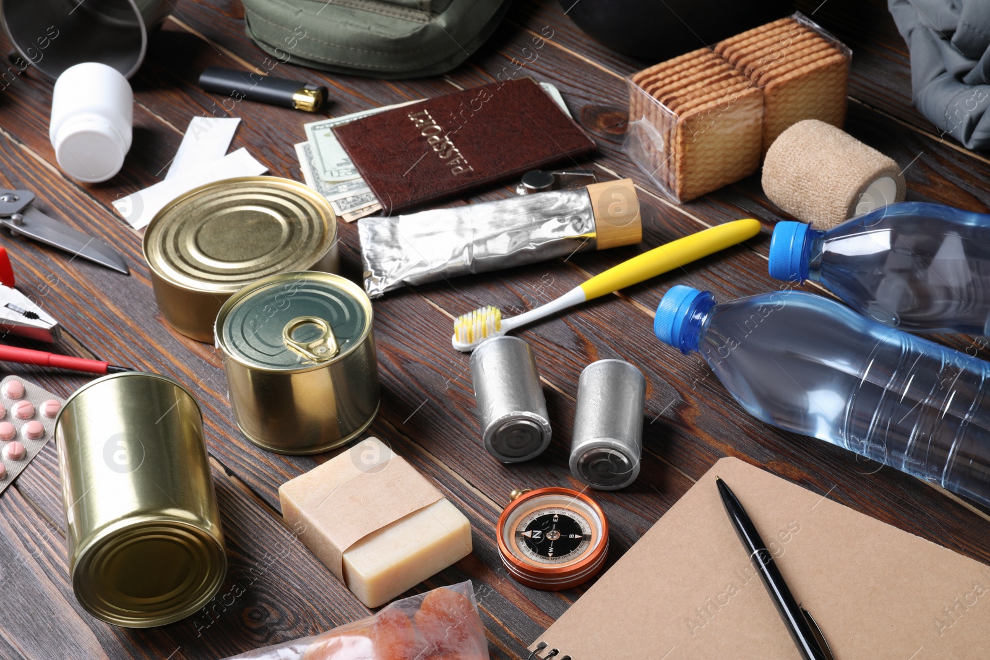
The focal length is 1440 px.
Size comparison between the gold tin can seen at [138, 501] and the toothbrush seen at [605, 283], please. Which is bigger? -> the toothbrush
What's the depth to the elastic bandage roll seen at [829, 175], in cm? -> 74.6 centimeters
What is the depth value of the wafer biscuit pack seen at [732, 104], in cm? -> 76.8 centimeters
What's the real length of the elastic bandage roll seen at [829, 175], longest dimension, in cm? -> 7.5 centimeters
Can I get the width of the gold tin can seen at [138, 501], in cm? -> 6.3 centimeters
